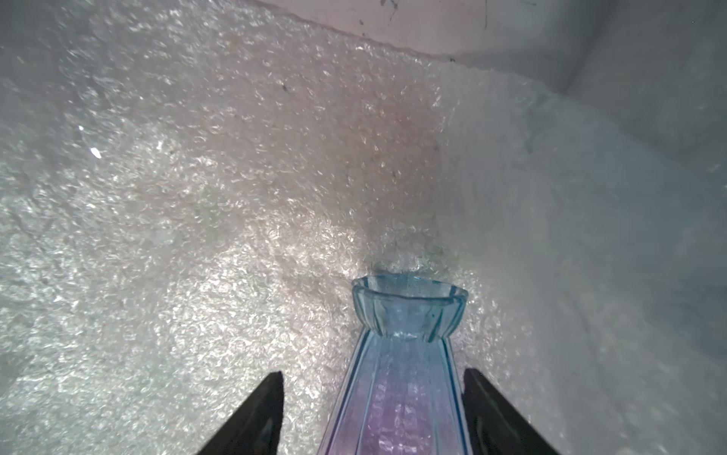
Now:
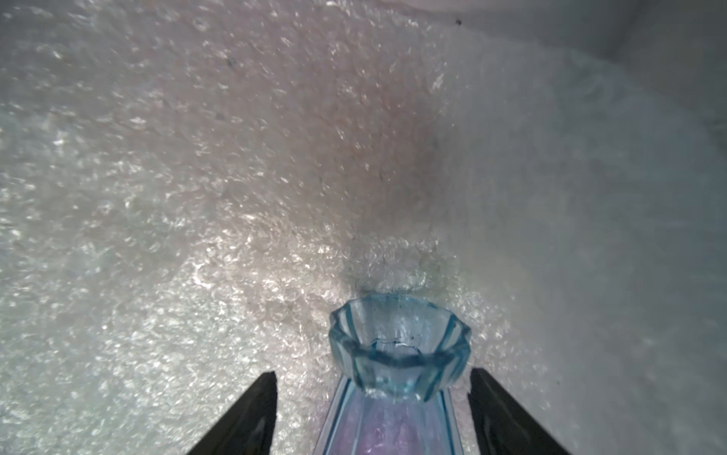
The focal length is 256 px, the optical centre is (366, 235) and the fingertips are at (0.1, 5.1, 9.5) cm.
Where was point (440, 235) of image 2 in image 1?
[442, 222]
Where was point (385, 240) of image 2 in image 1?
[397, 225]
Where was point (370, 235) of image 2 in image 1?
[384, 220]
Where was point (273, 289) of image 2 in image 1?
[304, 264]
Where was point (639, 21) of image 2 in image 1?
[587, 60]
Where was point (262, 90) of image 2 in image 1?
[307, 107]
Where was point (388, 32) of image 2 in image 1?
[400, 67]
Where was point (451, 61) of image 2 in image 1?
[446, 87]
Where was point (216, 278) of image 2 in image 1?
[261, 251]
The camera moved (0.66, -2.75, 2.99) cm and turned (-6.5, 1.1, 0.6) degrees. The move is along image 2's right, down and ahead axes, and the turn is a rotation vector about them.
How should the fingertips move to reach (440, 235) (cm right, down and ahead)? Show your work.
In image 1: (442, 222)
Lens distortion: small
Corrected for the turn = (442, 222) rotated by (6.5, -1.1, -0.6) degrees = (437, 192)
Disparity in y = 192 − 235 = -43 px
Pixels from centre = 192 − 235 = -43 px
Depth = (focal length × move down − pixels from centre × move ahead) ÷ disparity = (256 × (-2.75) − (-43) × 2.99) ÷ (-43) = (-704 − (-128.57)) ÷ (-43) = -575.43 ÷ (-43) = 13.4 cm
Right of the camera = (x − centre x) × depth ÷ focal length = (440 − 366) × 13.4 ÷ 256 = 3.9 cm
Down from the camera = (y − centre y) × depth ÷ focal length = (235 − 235) × 13.4 ÷ 256 = 0.0 cm
Offset = (right, down, depth) − fingertips = (3.9, 0.0, 13.4) − (0.1, 5.1, 9.5) = (3.8, -5.1, 3.9) cm
Is that point where the fingertips would close? no
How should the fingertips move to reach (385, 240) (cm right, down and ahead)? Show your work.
In image 1: (397, 225)
Lens distortion: small
Corrected for the turn = (397, 225) rotated by (6.5, -1.1, -0.6) degrees = (392, 195)
Disparity in y = 195 − 240 = -45 px
Pixels from centre = 195 − 235 = -40 px
Depth = (focal length × move down − pixels from centre × move ahead) ÷ disparity = (256 × (-2.75) − (-40) × 2.99) ÷ (-45) = (-704 − (-119.6)) ÷ (-45) = -584.4 ÷ (-45) = 13.0 cm
Right of the camera = (x − centre x) × depth ÷ focal length = (385 − 366) × 13.0 ÷ 256 = 1.0 cm
Down from the camera = (y − centre y) × depth ÷ focal length = (240 − 235) × 13.0 ÷ 256 = 0.3 cm
Offset = (right, down, depth) − fingertips = (1.0, 0.3, 13.0) − (0.1, 5.1, 9.5) = (0.9, -4.8, 3.5) cm
Is that point where the fingertips would close? no
